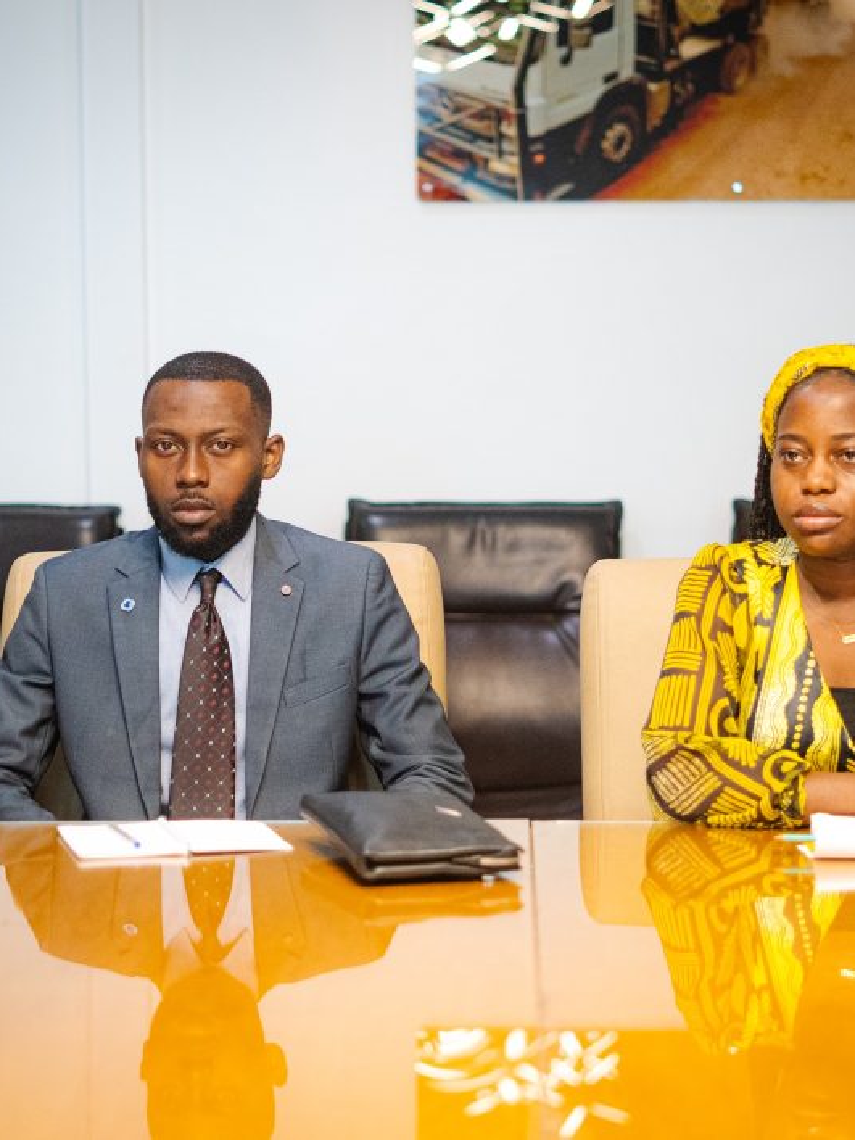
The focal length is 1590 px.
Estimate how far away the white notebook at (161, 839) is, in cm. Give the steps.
Edge pixels: (62, 843), (279, 834)
True span ≈ 23.5 cm
Apparent span = √((279 - 62)² + (843 - 834)²) = 217 px
Distance = focal length · true span / apparent span = 1590 · 23.5 / 217 = 172.2 cm
